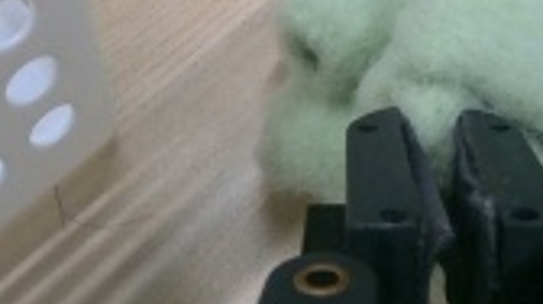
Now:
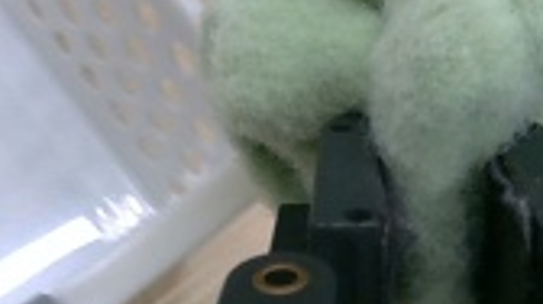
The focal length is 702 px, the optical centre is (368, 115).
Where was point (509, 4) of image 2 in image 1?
moved
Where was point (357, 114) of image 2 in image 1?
moved
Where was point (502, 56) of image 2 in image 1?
moved
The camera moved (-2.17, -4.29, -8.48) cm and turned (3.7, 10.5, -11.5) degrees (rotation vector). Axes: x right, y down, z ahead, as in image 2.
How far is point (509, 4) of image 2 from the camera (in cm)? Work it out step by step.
In image 1: it moved, so can't triangulate
Depth by eye ≈ 8.2 cm
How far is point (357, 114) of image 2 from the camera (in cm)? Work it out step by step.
In image 1: it moved, so can't triangulate
Depth by eye ≈ 9.5 cm
